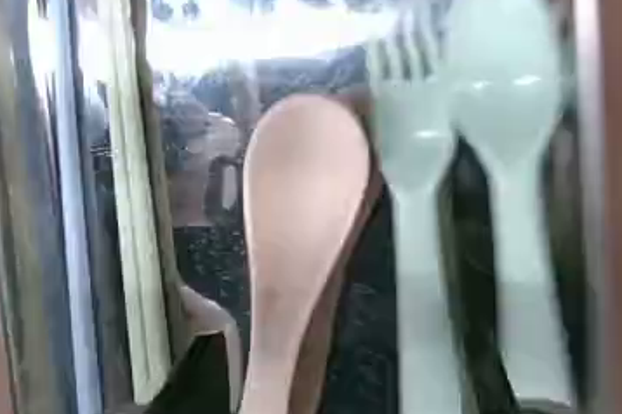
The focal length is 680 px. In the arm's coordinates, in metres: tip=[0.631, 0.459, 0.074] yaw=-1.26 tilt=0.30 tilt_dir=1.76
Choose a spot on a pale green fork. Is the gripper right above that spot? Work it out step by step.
Pale green fork: at (423, 289)
Spot straight below the gripper: (410, 280)
Error right in the picture ≈ 0.004 m
Error up in the picture ≈ -0.002 m
Picture right, in the arm's axes = (cos(yaw), sin(yaw)) = (cos(-1.26), sin(-1.26)) = (0.306, -0.952)
Picture up, in the arm's axes = (-sin(yaw), cos(yaw)) = (0.952, 0.306)
Move = error right * picture right + error up * picture up = 0.004 * (0.306, -0.952) + (-0.002) * (0.952, 0.306) = (-0.001, -0.004) m
Target = tip + move = (0.631, 0.459) + (-0.001, -0.004) = (0.630, 0.455) m
Distance to move = sqrt((-0.001)^2 + (-0.004)^2) = 0.004 m
Lined up (within 0.02 m)? 0.004 < 0.02, so yes
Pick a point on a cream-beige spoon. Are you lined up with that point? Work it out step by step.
Cream-beige spoon: at (296, 204)
Spot straight below the gripper: (410, 280)
Error right in the picture ≈ -0.028 m
Error up in the picture ≈ 0.028 m
Picture right, in the arm's axes = (cos(yaw), sin(yaw)) = (cos(-1.26), sin(-1.26)) = (0.306, -0.952)
Picture up, in the arm's axes = (-sin(yaw), cos(yaw)) = (0.952, 0.306)
Move = error right * picture right + error up * picture up = -0.028 * (0.306, -0.952) + 0.028 * (0.952, 0.306) = (0.018, 0.035) m
Target = tip + move = (0.631, 0.459) + (0.018, 0.035) = (0.649, 0.494) m
Distance to move = sqrt(0.018^2 + 0.035^2) = 0.039 m
Lined up (within 0.02 m)? 0.039 >= 0.02, so no
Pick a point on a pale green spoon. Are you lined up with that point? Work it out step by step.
Pale green spoon: at (513, 150)
Spot straight below the gripper: (410, 280)
Error right in the picture ≈ 0.031 m
Error up in the picture ≈ 0.041 m
Picture right, in the arm's axes = (cos(yaw), sin(yaw)) = (cos(-1.26), sin(-1.26)) = (0.306, -0.952)
Picture up, in the arm's axes = (-sin(yaw), cos(yaw)) = (0.952, 0.306)
Move = error right * picture right + error up * picture up = 0.031 * (0.306, -0.952) + 0.041 * (0.952, 0.306) = (0.049, -0.017) m
Target = tip + move = (0.631, 0.459) + (0.049, -0.017) = (0.680, 0.442) m
Distance to move = sqrt(0.049^2 + (-0.017)^2) = 0.052 m
Lined up (within 0.02 m)? 0.052 >= 0.02, so no
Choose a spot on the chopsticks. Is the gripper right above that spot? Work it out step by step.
Chopsticks: at (131, 167)
Spot straight below the gripper: (410, 280)
Error right in the picture ≈ -0.102 m
Error up in the picture ≈ 0.032 m
Picture right, in the arm's axes = (cos(yaw), sin(yaw)) = (cos(-1.26), sin(-1.26)) = (0.306, -0.952)
Picture up, in the arm's axes = (-sin(yaw), cos(yaw)) = (0.952, 0.306)
Move = error right * picture right + error up * picture up = -0.102 * (0.306, -0.952) + 0.032 * (0.952, 0.306) = (-0.001, 0.107) m
Target = tip + move = (0.631, 0.459) + (-0.001, 0.107) = (0.630, 0.566) m
Distance to move = sqrt((-0.001)^2 + 0.107^2) = 0.107 m
Lined up (within 0.02 m)? 0.107 >= 0.02, so no
